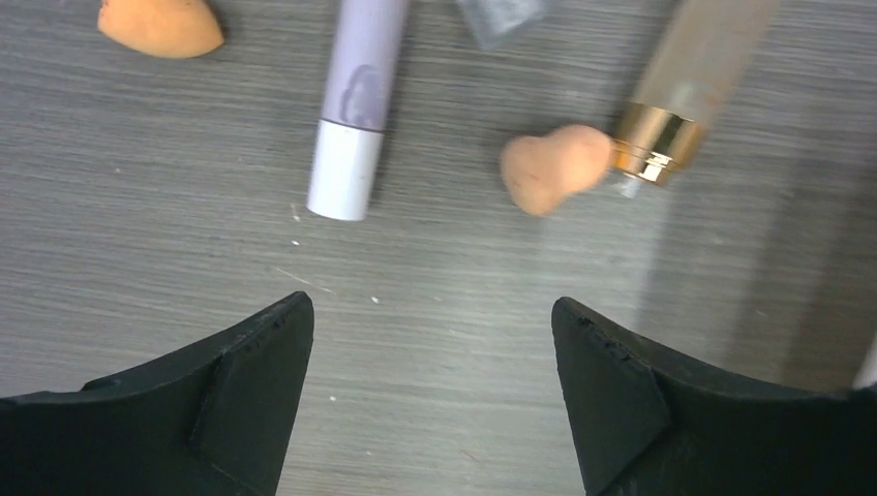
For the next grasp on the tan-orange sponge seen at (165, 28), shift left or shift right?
left
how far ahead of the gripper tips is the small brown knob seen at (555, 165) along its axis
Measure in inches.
3.2
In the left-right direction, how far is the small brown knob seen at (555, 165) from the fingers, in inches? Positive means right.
2.2
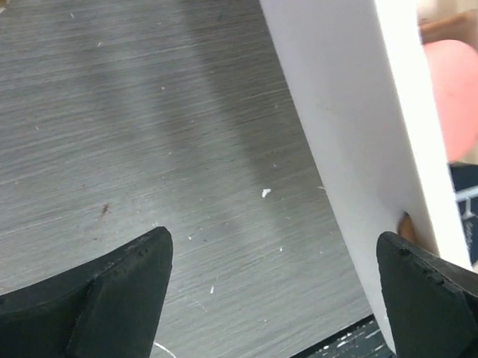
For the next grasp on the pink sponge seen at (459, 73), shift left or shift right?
right
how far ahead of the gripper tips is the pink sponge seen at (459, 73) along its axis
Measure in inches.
2.4
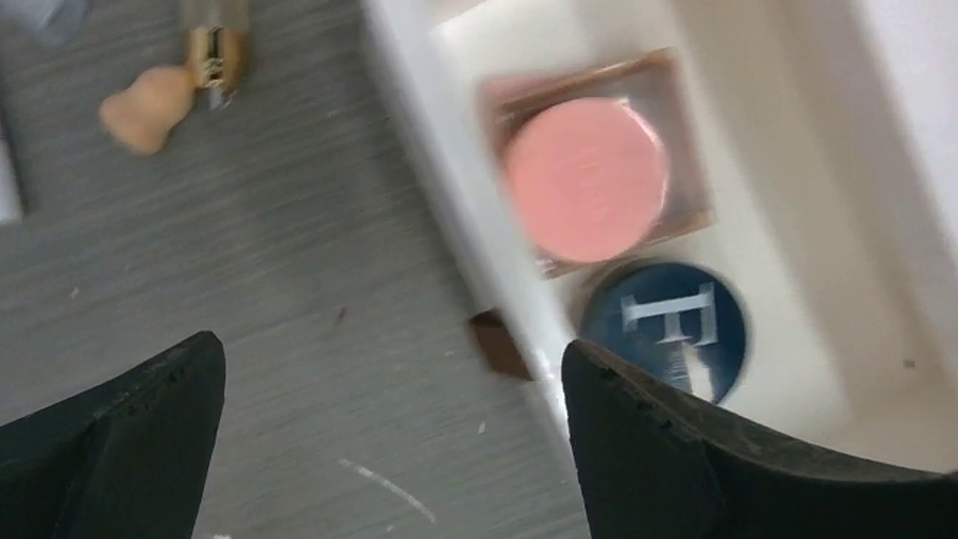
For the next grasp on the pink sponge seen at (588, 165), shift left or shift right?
right
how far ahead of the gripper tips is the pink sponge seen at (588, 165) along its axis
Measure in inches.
3.1
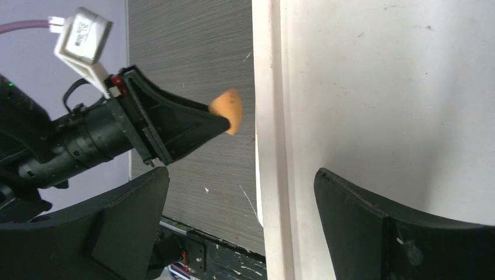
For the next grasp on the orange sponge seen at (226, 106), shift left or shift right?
left
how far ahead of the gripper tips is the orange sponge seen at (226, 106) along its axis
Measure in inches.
5.4
